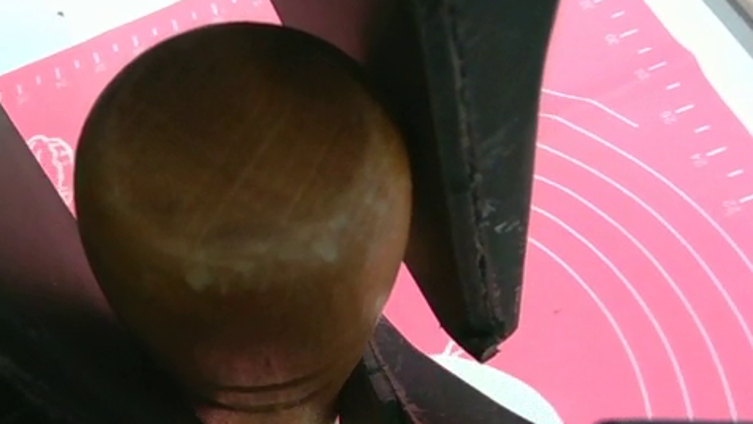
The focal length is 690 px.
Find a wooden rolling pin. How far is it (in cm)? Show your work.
Position in the image: (246, 188)
Opposite edges: (129, 326), (398, 135)
Size in pixels = √((398 − 129)² + (326 − 135)²) = 330 px
Real size ≈ 2.7 cm
Distance from the camera = focal length × real size / size in pixels = 690 × 2.7 / 330 = 5.6 cm
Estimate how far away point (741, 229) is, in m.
0.226
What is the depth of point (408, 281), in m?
0.243
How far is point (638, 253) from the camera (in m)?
0.230
